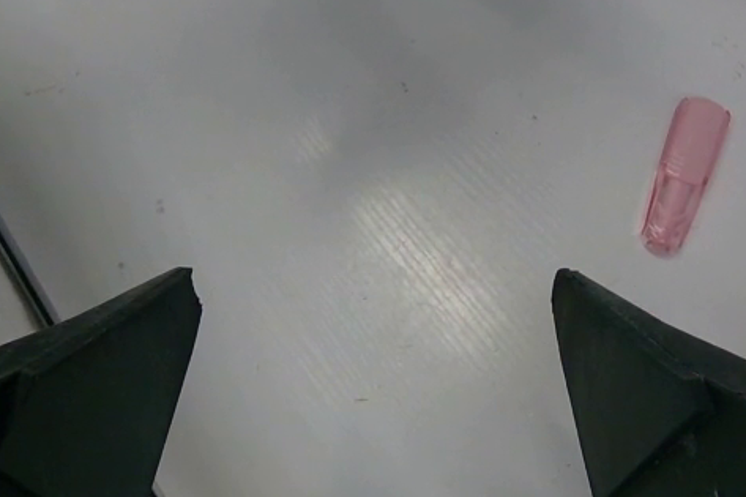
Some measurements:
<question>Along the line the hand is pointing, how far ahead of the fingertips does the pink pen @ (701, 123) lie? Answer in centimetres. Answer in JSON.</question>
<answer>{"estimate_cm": 15.9}</answer>
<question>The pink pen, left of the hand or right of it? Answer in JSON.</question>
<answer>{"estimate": "right"}</answer>
